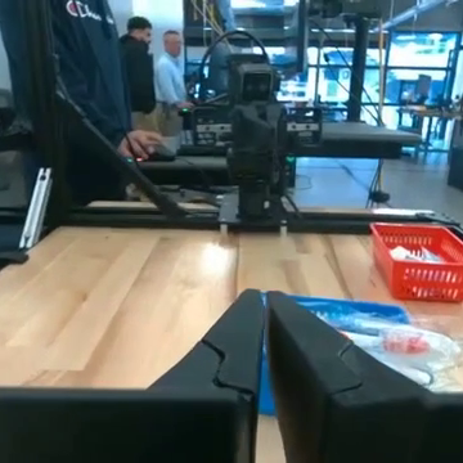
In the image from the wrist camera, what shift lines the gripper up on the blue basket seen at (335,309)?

0.084 m right, 0.144 m down

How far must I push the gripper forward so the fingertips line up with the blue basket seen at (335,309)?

about 0.238 m

